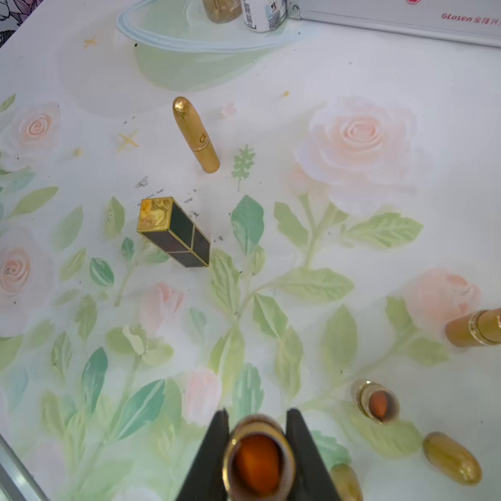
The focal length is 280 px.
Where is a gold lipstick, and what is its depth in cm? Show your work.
Location: (186, 117)
Opposite edges: (177, 97), (214, 172)
Size in the image = √((214 − 177)² + (172 − 97)²) = 84 px
Actual size ≈ 7.2 cm
Distance from the camera = focal length × actual size / size in the image = 280 × 7.2 / 84 = 24.0 cm
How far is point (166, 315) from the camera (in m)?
0.244
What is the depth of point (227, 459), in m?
0.067
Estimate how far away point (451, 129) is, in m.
0.243
